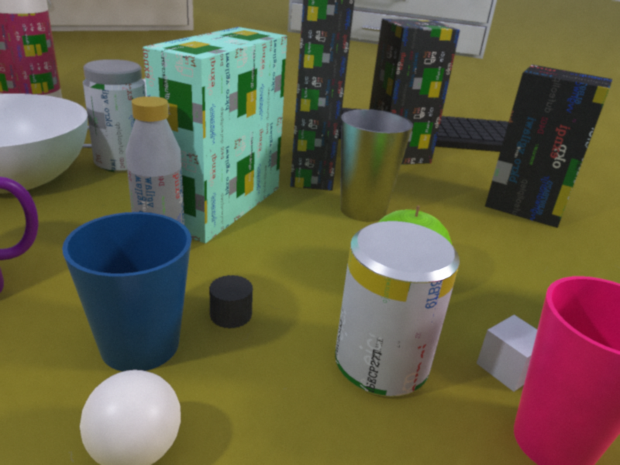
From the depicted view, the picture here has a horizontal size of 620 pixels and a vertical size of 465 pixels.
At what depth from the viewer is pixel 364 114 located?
0.607 metres

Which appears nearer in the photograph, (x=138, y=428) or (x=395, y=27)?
(x=138, y=428)

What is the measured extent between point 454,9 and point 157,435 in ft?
4.900

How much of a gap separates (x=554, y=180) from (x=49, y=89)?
0.725 m

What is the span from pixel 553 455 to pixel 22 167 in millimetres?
547

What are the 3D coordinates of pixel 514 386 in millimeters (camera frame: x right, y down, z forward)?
(154, 116, 393)

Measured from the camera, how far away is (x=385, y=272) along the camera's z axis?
32.7cm

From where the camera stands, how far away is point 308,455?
13.09 inches

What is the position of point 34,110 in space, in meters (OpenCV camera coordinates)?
(-0.358, -0.159, 0.676)

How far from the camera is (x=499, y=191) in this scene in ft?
2.135

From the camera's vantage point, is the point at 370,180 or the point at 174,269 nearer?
the point at 174,269

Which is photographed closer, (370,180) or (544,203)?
(370,180)

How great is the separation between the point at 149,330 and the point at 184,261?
5.4 centimetres

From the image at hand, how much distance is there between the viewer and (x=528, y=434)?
0.340 m

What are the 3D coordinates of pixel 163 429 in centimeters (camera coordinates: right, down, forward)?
(-8.3, 11.2, 29.5)

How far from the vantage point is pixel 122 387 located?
296 millimetres

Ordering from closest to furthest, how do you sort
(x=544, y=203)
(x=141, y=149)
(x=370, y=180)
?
(x=141, y=149)
(x=370, y=180)
(x=544, y=203)

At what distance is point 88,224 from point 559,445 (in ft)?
1.133

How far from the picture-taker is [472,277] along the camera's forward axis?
1.725 ft

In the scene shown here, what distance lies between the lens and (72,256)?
1.159 feet

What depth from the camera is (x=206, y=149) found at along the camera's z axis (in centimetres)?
49.0

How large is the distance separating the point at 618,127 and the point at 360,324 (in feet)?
3.051

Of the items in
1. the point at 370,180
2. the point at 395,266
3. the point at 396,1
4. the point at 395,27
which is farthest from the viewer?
the point at 396,1
